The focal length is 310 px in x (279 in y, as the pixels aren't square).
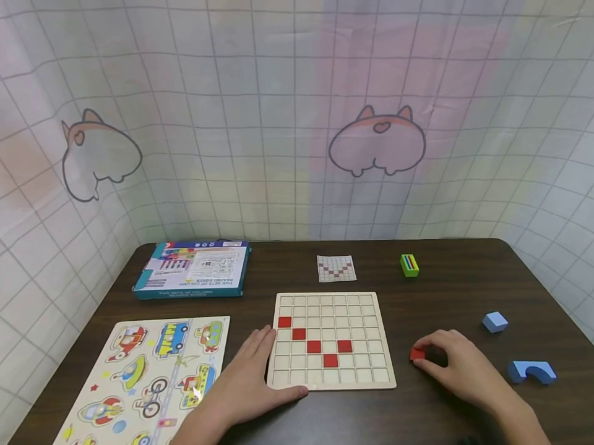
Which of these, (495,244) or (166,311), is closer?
(166,311)

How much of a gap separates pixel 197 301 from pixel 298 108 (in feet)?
1.665

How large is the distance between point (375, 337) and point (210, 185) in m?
0.530

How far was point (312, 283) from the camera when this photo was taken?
732 mm

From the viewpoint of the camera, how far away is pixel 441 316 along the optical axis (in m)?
0.625

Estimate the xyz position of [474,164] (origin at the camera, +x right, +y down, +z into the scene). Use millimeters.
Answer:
(418, -151, 697)

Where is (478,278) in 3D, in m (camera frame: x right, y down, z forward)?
(0.440, 0.152, 0.718)

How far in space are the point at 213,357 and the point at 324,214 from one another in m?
0.435

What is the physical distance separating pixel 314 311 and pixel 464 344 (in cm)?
29.3

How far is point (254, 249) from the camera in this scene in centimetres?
86.2

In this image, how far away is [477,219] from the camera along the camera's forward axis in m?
0.818

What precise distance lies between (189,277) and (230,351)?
21.5cm

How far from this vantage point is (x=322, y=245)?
0.847 m

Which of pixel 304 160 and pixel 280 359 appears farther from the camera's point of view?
pixel 304 160

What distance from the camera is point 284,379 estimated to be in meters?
0.541

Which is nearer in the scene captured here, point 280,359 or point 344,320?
point 280,359

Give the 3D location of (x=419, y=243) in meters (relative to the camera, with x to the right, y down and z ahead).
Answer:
(0.350, 0.068, 0.856)

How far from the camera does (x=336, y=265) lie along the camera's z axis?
775 mm

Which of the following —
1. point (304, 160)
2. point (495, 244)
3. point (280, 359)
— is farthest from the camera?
point (495, 244)

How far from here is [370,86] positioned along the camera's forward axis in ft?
1.901

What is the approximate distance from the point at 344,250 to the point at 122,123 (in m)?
0.591

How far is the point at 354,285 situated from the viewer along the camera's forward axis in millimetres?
720

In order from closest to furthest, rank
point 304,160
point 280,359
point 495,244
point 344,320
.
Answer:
point 280,359 → point 344,320 → point 304,160 → point 495,244
